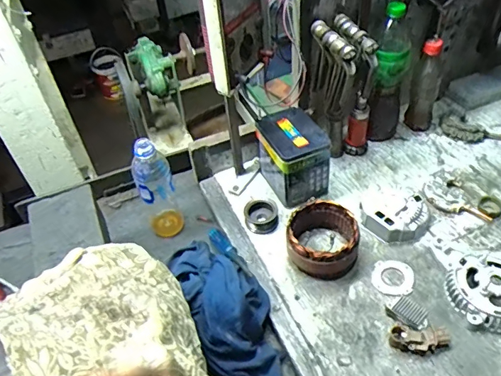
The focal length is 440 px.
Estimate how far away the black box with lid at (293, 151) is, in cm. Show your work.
Edge pixels: (293, 107), (293, 207)
True size ≈ 18.5 cm
Size in pixels = 207 − 107 = 100 px
Distance from the camera = focal length × true size ÷ size in pixels = 440 × 18.5 ÷ 100 = 81.4 cm
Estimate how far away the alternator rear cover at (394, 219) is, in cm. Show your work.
Edge pixels: (360, 216), (430, 216)
True size ≈ 11.9 cm
Size in pixels = 430 − 360 = 70 px
Distance from the camera = focal length × true size ÷ size in pixels = 440 × 11.9 ÷ 70 = 74.8 cm
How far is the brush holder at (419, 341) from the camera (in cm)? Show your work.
Edge pixels: (388, 336), (450, 344)
True size ≈ 8.6 cm
Size in pixels = √((450 − 388)² + (344 − 336)²) = 63 px
Distance from the camera = focal length × true size ÷ size in pixels = 440 × 8.6 ÷ 63 = 60.1 cm
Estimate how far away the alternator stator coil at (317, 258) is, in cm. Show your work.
Edge pixels: (323, 200), (323, 280)
True size ≈ 12.9 cm
Size in pixels = 280 − 200 = 80 px
Distance from the camera = focal length × true size ÷ size in pixels = 440 × 12.9 ÷ 80 = 71.0 cm
